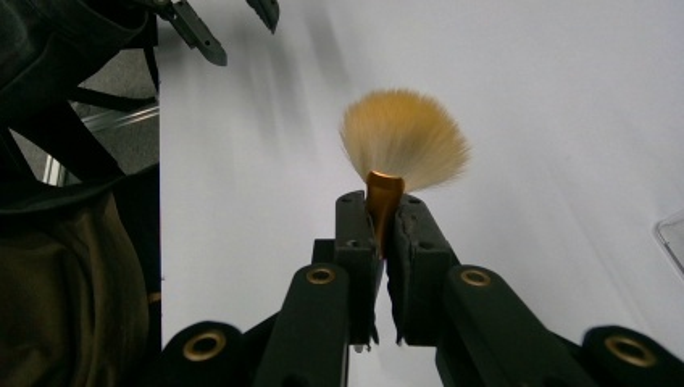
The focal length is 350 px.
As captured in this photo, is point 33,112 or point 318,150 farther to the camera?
point 33,112

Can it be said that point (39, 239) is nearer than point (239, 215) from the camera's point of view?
No

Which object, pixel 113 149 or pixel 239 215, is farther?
pixel 113 149

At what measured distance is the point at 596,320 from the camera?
7.61 inches

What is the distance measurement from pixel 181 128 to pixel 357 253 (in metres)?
0.291

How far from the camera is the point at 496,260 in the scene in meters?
0.217

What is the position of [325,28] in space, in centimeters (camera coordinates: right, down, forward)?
(-1.6, -16.1, 34.0)

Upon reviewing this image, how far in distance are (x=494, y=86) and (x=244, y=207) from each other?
0.217 m

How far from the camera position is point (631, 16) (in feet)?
0.918

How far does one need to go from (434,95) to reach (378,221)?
0.215 metres

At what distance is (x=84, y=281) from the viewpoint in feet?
1.131

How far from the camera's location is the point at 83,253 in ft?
1.193

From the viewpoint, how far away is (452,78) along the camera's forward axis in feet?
0.939

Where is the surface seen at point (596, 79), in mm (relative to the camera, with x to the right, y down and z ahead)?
(191, -85, 261)

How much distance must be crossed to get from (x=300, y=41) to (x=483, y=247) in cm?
25.2

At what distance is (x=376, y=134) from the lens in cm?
9.5

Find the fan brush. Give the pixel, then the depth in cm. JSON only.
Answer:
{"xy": [404, 145], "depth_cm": 9.3}

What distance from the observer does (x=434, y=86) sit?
0.937ft
